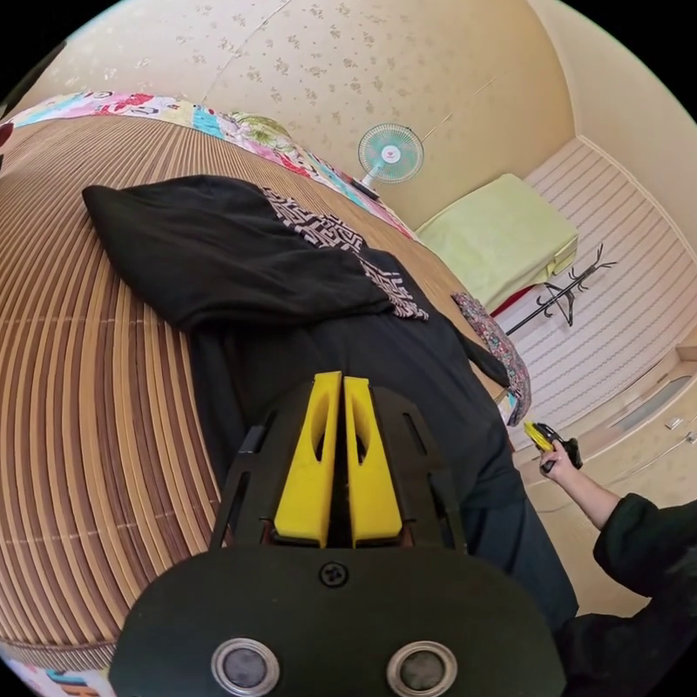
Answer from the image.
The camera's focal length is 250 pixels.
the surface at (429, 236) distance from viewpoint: 83.8 inches
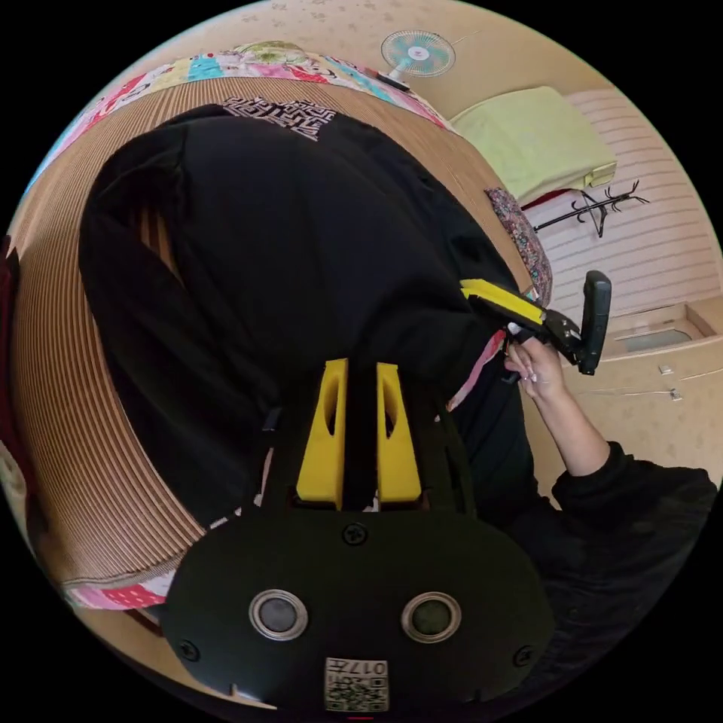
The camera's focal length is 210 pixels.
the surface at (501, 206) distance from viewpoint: 20.3 inches
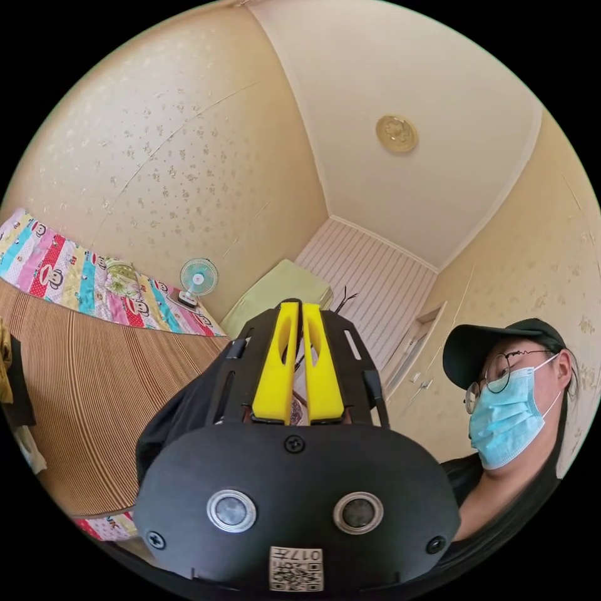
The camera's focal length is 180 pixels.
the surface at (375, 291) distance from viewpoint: 103.4 inches
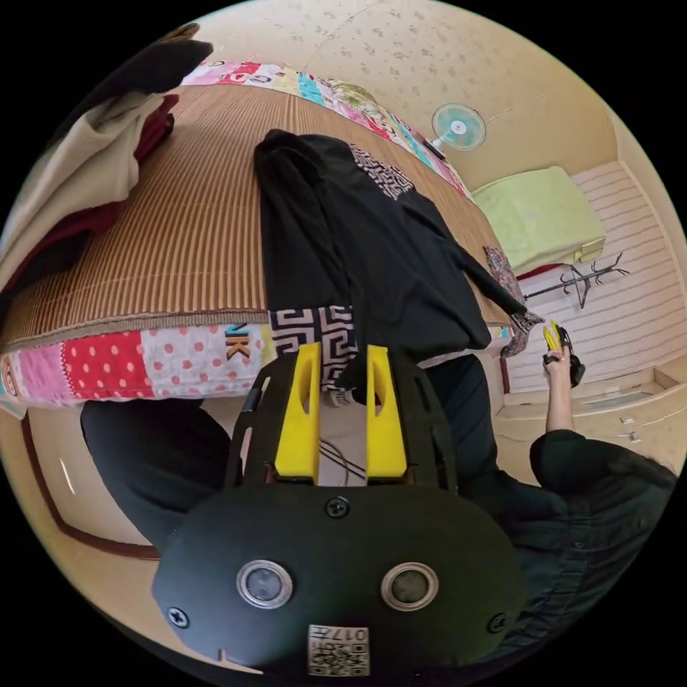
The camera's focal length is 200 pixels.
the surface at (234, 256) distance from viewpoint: 7.6 inches
